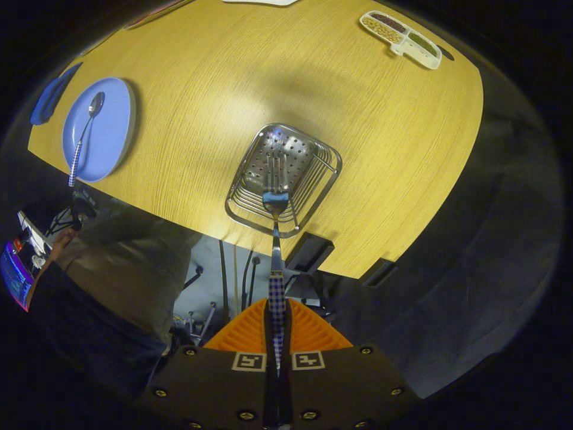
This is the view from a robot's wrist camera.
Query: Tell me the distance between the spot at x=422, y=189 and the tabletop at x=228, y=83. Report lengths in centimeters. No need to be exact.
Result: That's roughly 33 centimeters.
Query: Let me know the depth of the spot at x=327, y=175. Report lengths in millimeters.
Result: Maybe 242 millimeters.
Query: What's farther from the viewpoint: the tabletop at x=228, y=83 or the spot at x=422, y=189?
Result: the spot at x=422, y=189
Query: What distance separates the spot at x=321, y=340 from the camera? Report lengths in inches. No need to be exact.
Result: The spot at x=321, y=340 sits about 3 inches away.
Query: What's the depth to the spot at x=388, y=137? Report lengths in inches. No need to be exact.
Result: The camera is 9 inches from the spot at x=388, y=137.
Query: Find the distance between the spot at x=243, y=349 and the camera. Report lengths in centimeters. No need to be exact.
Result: 7 centimeters from the camera.
